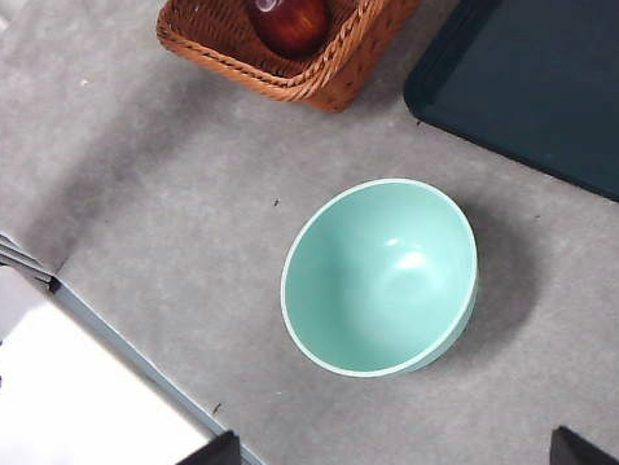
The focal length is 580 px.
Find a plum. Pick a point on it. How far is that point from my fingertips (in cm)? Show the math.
Where the fingertips would meet: pixel (399, 448), depth ~ 12.3 cm
Plum: pixel (290, 20), depth ~ 44.5 cm
Forward = object depth - fingertip depth = 44.5 - 12.3 = 32.2 cm
Right of the fingertips ~ -8.0 cm
Down from the fingertips ~ -24.8 cm
Straight-line distance = sqrt(forward**2 + right**2 + down**2) = sqrt(32.2**2 + (-8.0)**2 + (-24.8)**2) = 41.4 cm
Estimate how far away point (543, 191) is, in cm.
37.0
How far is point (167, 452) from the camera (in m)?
0.409
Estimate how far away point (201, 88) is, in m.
0.523
